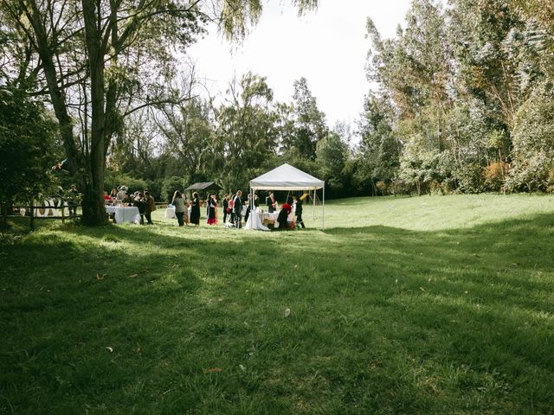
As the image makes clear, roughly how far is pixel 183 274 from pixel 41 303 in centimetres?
208

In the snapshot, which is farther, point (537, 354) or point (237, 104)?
point (237, 104)

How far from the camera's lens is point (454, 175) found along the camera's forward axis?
87.2 ft

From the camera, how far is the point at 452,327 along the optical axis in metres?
3.65

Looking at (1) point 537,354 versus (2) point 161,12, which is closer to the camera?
(1) point 537,354

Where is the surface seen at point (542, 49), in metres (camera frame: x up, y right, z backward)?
(7.58, 12.73, -15.64)

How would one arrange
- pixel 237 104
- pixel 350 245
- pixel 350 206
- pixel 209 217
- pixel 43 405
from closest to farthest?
pixel 43 405, pixel 350 245, pixel 209 217, pixel 350 206, pixel 237 104

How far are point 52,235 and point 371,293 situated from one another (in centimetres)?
896

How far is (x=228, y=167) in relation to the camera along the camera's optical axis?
38062mm

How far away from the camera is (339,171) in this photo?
143 feet

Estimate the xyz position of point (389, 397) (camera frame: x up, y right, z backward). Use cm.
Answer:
(-153, 91, -262)

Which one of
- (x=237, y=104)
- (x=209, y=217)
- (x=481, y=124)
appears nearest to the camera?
(x=209, y=217)

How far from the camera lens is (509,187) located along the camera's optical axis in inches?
795

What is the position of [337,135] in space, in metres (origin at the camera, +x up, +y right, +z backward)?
(10.24, 8.52, -46.16)

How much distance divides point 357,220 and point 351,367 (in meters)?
15.8

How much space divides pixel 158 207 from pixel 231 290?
1229 inches

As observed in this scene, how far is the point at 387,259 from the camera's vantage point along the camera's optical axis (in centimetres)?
707

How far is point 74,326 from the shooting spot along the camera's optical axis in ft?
13.0

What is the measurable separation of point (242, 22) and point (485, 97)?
21200mm

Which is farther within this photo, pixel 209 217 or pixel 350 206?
pixel 350 206

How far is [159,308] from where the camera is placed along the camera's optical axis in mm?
4434

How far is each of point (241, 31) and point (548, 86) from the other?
1469cm

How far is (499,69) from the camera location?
21.8 meters
